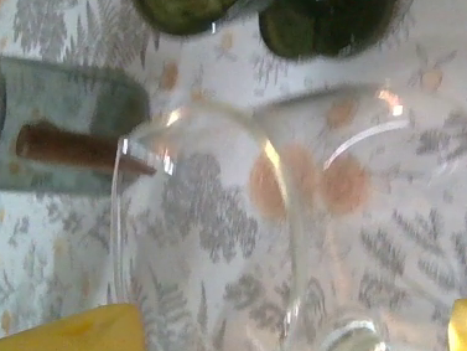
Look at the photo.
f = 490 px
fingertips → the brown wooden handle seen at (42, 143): 19 centimetres.
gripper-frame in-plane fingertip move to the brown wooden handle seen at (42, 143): 12 centimetres to the left, 3 centimetres down.
